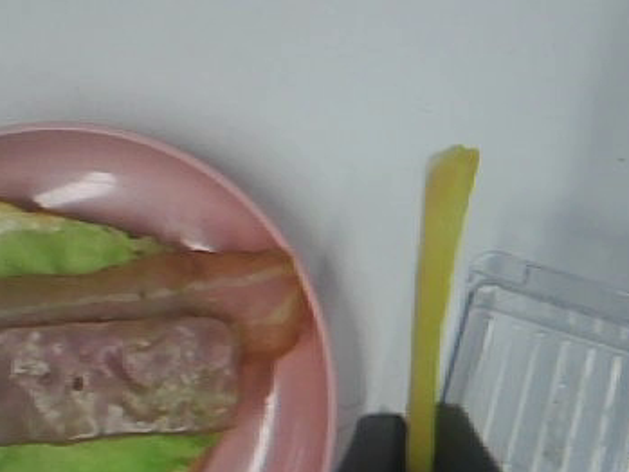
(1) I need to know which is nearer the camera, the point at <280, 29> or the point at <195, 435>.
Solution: point at <195, 435>
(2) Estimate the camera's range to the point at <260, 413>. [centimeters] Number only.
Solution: 36.2
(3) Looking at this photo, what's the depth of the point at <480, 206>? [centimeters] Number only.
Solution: 37.1
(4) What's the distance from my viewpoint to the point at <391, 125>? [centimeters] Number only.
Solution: 37.7
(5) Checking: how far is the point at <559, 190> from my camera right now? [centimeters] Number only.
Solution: 37.1
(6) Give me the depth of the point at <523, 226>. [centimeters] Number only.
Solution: 36.9
